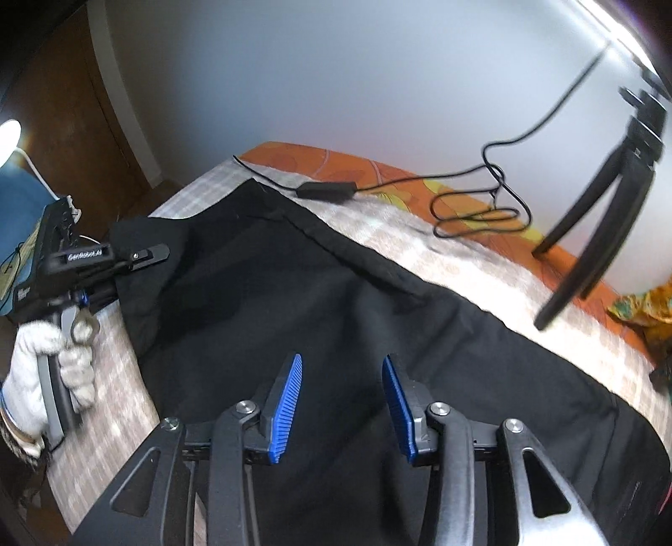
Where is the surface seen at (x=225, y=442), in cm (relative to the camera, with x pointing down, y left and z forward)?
(4.3, 2.9, 5.8)

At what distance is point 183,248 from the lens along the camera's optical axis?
0.776ft

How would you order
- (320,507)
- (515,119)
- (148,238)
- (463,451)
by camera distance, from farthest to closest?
(148,238), (515,119), (320,507), (463,451)

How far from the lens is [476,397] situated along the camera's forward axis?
0.12 metres

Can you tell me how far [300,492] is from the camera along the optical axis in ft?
0.34

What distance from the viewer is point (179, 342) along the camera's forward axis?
166mm

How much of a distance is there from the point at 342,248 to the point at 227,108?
1.531ft

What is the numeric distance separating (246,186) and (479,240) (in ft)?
0.89

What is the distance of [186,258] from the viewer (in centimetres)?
22.5

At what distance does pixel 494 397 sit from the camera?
121mm

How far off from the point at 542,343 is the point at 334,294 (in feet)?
0.52

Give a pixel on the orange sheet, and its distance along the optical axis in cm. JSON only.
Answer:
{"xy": [336, 162], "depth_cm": 32.3}

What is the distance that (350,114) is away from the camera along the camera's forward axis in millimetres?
283

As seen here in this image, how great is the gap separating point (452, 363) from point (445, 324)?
0.089 ft

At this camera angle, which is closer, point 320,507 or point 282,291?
point 320,507

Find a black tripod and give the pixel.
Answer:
[597, 235]

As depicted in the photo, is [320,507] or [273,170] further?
[273,170]

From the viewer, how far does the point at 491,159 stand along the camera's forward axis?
203 millimetres

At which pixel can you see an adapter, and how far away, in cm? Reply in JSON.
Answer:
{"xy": [328, 190], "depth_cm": 25.5}

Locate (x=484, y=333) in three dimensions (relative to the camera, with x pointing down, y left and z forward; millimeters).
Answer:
(32, -97, 147)
